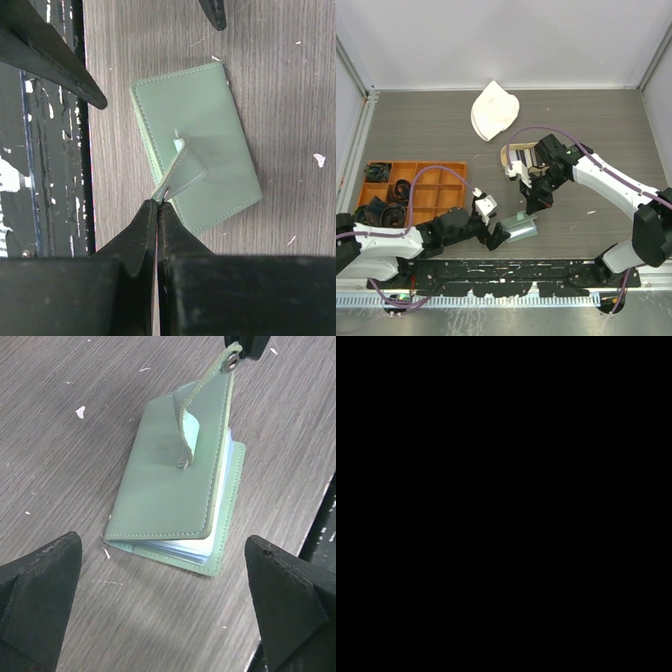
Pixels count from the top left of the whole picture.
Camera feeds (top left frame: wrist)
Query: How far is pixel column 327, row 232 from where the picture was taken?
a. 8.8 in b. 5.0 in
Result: a
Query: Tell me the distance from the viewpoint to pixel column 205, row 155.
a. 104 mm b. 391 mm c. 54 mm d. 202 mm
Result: d
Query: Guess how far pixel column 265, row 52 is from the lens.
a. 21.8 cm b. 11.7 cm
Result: a
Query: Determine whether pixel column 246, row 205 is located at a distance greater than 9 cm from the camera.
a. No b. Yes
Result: b
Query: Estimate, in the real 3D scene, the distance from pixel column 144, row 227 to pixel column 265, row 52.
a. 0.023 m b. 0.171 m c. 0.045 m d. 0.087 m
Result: b
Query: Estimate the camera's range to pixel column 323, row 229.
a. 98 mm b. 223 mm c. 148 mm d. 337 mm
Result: b
